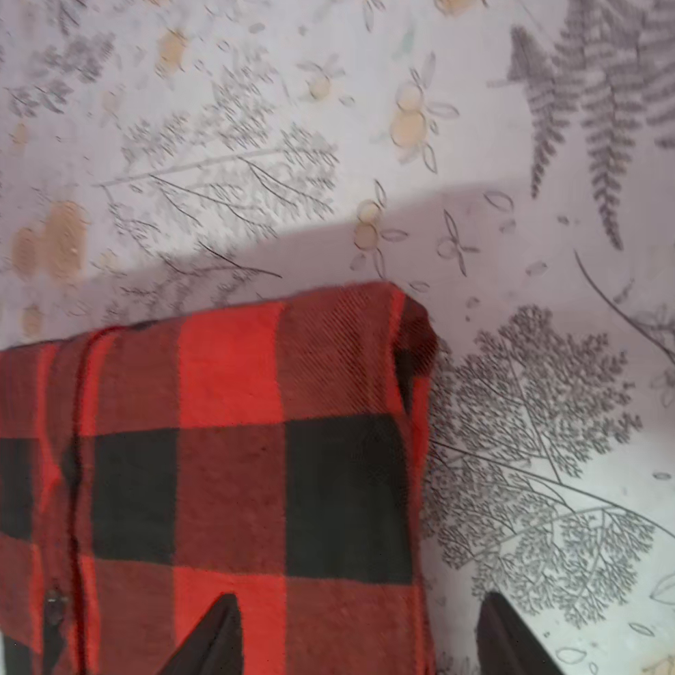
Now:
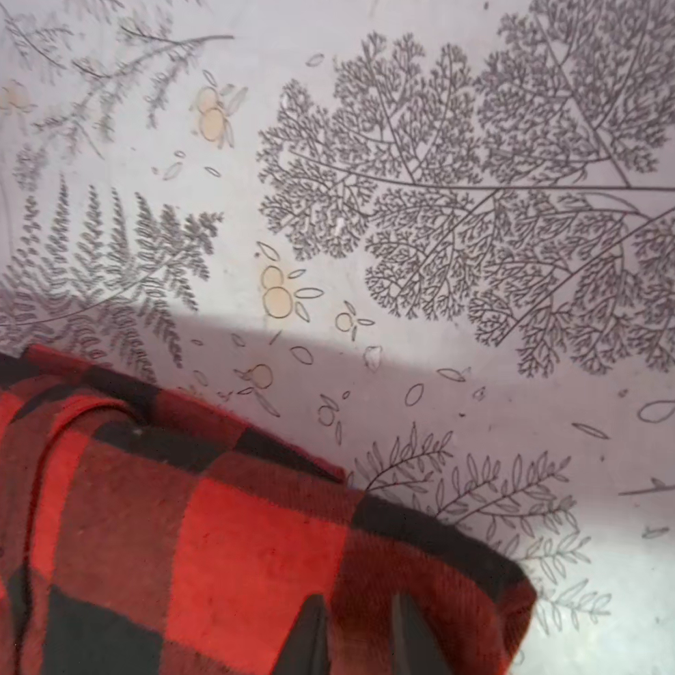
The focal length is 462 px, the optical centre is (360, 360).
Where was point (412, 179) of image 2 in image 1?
hidden
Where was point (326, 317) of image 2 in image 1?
hidden
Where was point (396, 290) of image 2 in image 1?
hidden
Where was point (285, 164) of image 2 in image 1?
hidden
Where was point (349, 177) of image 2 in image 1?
hidden
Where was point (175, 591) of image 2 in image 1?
moved
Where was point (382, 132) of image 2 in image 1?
hidden
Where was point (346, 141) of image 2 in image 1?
hidden
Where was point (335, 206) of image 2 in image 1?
hidden
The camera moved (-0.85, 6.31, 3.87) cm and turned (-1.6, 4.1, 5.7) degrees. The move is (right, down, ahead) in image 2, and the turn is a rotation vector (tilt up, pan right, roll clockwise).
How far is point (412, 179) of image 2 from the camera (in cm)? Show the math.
In image 1: hidden, so can't triangulate
Depth by eye ~ 12.8 cm
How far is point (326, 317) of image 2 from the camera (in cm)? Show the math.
In image 1: hidden, so can't triangulate
Depth by eye ~ 14.4 cm
